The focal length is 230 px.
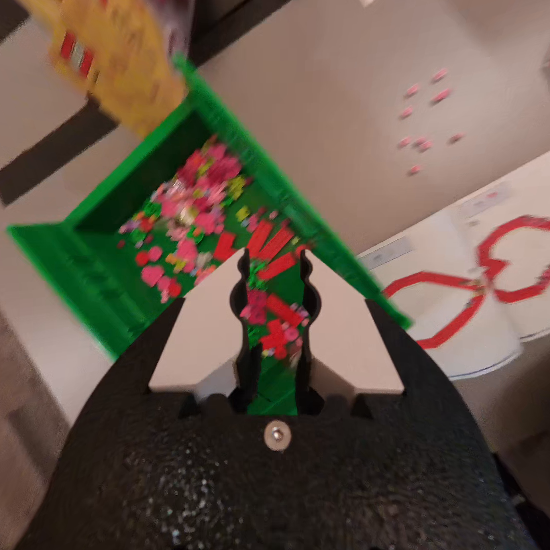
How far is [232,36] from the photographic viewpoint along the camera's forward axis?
0.909 ft

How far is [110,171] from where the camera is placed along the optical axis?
299 mm

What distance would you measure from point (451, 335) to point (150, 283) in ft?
1.173

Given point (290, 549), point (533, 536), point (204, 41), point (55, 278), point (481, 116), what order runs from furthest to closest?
point (533, 536) → point (204, 41) → point (481, 116) → point (55, 278) → point (290, 549)

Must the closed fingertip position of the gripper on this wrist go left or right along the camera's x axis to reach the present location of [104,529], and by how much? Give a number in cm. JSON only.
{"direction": "left", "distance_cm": 2.8}

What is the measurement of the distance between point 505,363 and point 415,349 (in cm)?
27.1

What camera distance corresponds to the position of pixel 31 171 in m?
0.310

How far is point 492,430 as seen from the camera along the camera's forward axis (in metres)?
0.262

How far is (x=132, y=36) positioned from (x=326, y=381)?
30.2cm

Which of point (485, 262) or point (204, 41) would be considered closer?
point (485, 262)

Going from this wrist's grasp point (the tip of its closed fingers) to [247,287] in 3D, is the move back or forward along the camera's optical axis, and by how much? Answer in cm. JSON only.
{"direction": "forward", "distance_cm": 12.5}

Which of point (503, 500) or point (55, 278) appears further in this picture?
point (55, 278)

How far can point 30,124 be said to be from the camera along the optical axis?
1.009 ft

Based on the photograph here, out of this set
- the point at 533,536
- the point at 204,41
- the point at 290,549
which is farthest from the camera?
the point at 533,536

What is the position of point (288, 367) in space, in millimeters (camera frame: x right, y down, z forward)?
(15, 100, 249)

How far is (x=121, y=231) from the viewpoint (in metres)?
0.295

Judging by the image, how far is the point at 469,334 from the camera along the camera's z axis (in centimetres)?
24.9

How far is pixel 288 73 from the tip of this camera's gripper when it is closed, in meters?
0.253

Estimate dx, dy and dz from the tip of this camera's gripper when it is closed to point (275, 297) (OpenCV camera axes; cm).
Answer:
(0.0, 4.2, 12.8)

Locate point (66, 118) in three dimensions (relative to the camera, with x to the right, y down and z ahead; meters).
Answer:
(-0.273, -0.205, 0.302)

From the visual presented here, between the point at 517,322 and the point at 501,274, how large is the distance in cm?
5.6

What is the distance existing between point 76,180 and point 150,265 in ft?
0.499

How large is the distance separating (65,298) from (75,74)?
17.5 cm

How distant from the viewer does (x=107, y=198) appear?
25.4 centimetres

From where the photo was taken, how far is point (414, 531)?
0.125 ft

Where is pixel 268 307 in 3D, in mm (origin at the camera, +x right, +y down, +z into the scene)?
(-7, 39, 279)
